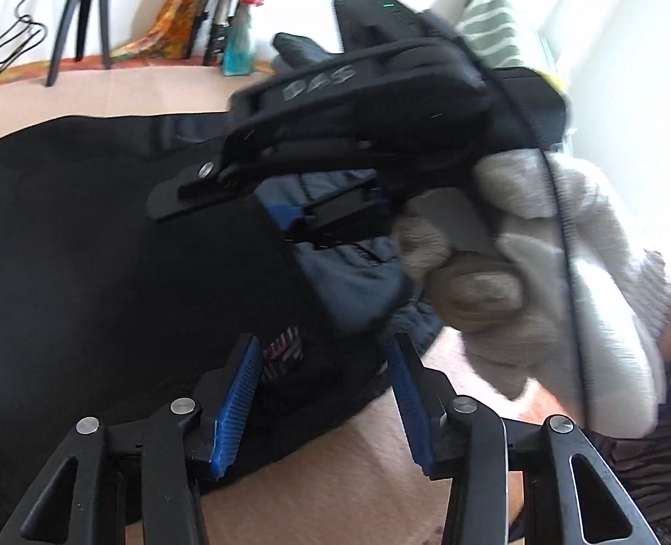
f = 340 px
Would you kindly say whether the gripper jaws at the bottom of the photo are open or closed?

Open

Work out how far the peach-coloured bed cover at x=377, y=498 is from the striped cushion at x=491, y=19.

Approximately 84.4 centimetres.

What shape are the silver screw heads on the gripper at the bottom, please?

Round

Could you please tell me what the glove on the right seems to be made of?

Knitted fabric with a smooth coating

